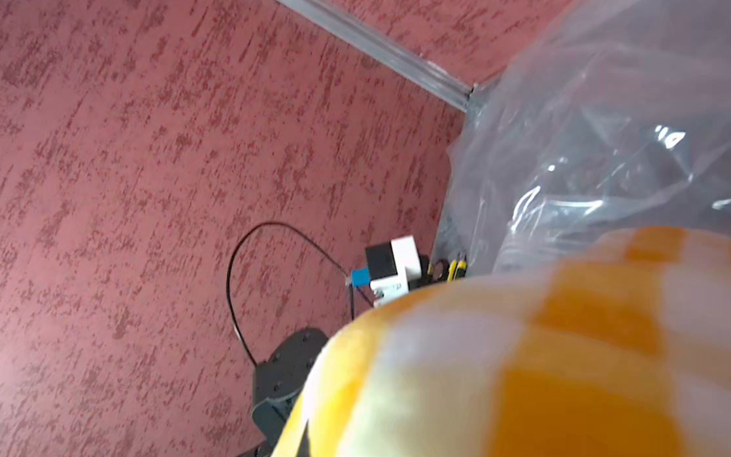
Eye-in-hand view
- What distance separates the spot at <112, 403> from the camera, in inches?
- 25.5 in
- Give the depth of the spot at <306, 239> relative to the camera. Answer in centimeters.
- 79.6 cm
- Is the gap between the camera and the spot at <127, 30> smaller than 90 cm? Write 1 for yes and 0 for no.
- 1
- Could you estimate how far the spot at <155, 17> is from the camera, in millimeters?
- 705 mm
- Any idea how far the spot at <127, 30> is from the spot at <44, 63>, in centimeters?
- 13.1 cm
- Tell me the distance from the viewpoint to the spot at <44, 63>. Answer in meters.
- 0.631 m
